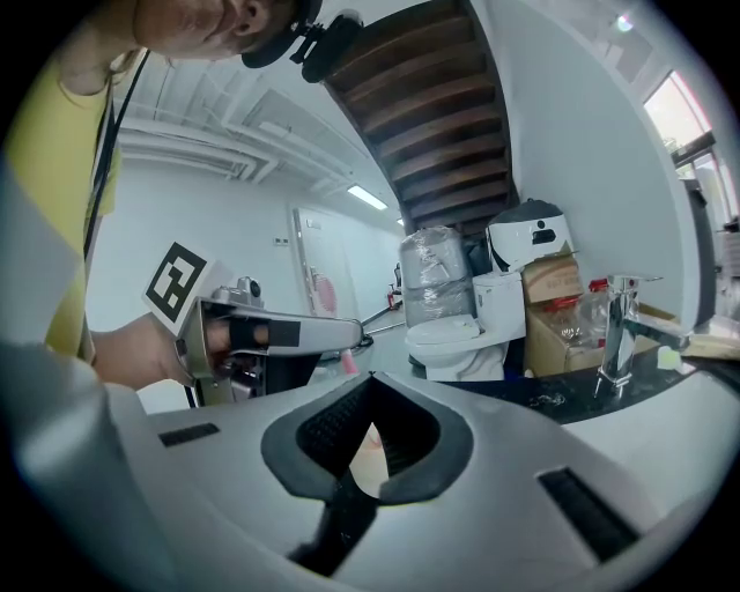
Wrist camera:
1. depth check: the point at (517, 199) beyond the point at (305, 326)?
yes
2. What is the distance between the point at (508, 163) and the point at (352, 228), measured point to point?
2.75 meters
3. Between the point at (517, 199) and the point at (369, 257), what's the distance?
2.86 meters
4. Between the point at (246, 253) and the point at (512, 328), how far is it?
2.32 meters
5. nearer the camera? the point at (512, 328) or the point at (352, 228)
the point at (512, 328)
